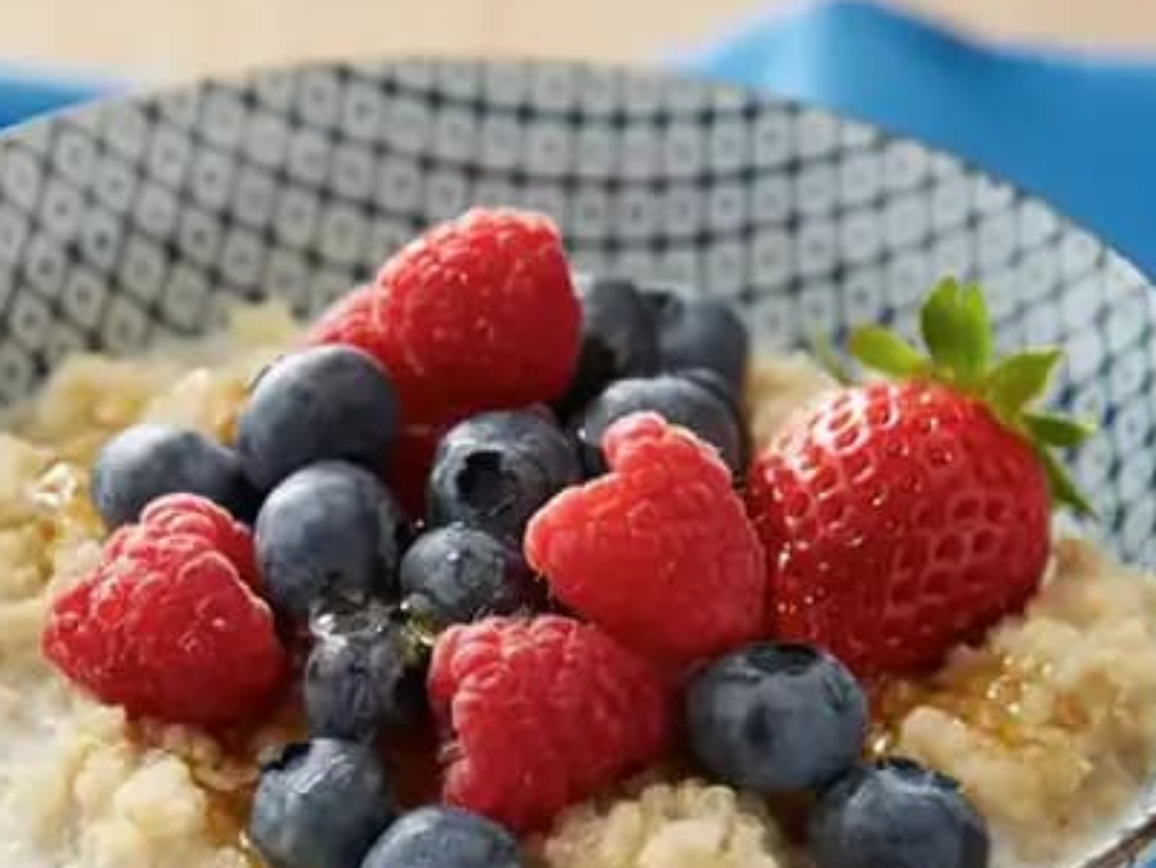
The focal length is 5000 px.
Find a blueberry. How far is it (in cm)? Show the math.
Position in the image: (776, 716)
Edges: (687, 716), (866, 719)
Size in pixels = √((866 − 687)² + (719 − 716)²) = 179 px
Physical size ≈ 1.5 cm
Distance = focal length × physical size / size in pixels = 5000 × 1.5 / 179 = 41.9 cm
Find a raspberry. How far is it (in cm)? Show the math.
Position in the image: (468, 318)
Edges: (312, 338), (575, 289)
Size in pixels = √((575 − 312)² + (338 − 289)²) = 268 px
Physical size ≈ 2.4 cm
Distance = focal length × physical size / size in pixels = 5000 × 2.4 / 268 = 44.8 cm
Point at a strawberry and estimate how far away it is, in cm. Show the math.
Position in the image: (915, 494)
Edges: (828, 647), (990, 318)
Size in pixels = √((990 − 828)² + (647 − 318)²) = 367 px
Physical size ≈ 3.2 cm
Distance = focal length × physical size / size in pixels = 5000 × 3.2 / 367 = 43.6 cm
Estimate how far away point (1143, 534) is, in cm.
48.3
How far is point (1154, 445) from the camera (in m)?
0.481
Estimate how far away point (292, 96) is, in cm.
50.8
